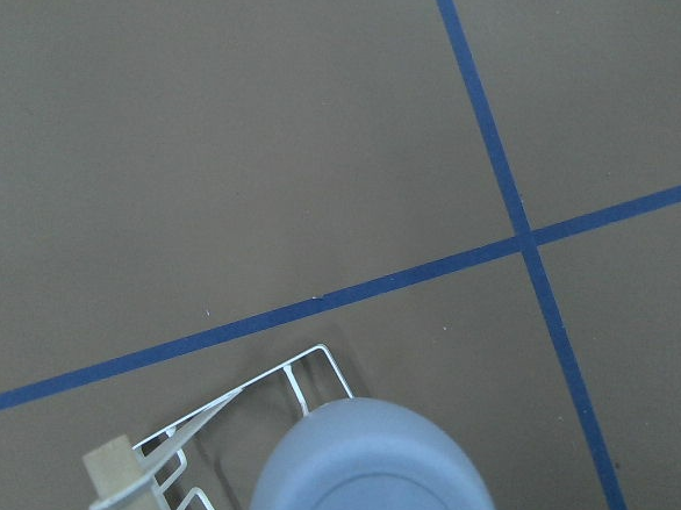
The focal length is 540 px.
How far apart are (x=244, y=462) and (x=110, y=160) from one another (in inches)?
8.24

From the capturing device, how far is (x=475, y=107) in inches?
13.70

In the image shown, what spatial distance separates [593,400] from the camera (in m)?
0.333

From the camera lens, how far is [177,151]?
1.137 feet

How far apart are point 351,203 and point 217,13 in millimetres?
154

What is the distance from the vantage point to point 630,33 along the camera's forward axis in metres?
0.351

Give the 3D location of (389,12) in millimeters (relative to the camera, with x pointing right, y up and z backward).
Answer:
(32, 159, -353)

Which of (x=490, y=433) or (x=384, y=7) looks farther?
(x=384, y=7)

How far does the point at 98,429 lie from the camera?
332 mm

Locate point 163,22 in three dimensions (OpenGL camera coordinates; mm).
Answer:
(-117, 153, -354)

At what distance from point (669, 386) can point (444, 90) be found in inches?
9.10

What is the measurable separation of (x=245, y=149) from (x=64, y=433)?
212 millimetres

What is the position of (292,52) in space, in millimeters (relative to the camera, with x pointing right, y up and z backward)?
(-31, 132, -352)

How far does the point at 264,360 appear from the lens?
335mm

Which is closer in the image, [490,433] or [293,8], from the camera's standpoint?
[490,433]

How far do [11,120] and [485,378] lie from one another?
1.137 feet

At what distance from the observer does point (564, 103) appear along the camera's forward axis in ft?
1.141

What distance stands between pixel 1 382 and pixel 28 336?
0.109 feet

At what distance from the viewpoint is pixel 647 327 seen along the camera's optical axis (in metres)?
0.336

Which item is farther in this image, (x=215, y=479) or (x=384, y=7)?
(x=384, y=7)

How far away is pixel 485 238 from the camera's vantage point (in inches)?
13.43
